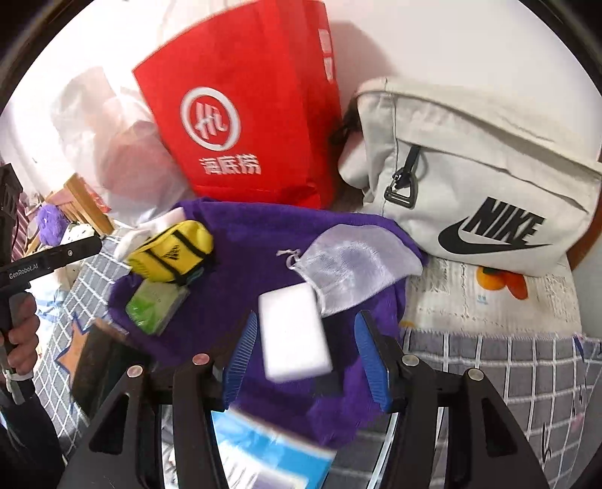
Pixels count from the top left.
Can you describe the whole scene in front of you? I see a cluttered surface with a grid-patterned cloth, where a purple cloth holds a white block, a sheer pouch and a small yellow and black item. Behind it are a red bag with white lettering, a pale Nike bag and a translucent plastic bag against a white wall. My two gripper fingers reach in from the bottom, and a hand in a dark sleeve holds a black device on the left.
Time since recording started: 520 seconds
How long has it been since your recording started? It has been 520 seconds since the recording started.
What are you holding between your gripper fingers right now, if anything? I'm not clearly holding anything; my fingers are open in front of a white block on the purple cloth.
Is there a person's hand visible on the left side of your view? Yes, there is.
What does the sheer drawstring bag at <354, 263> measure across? 9.3 cm.
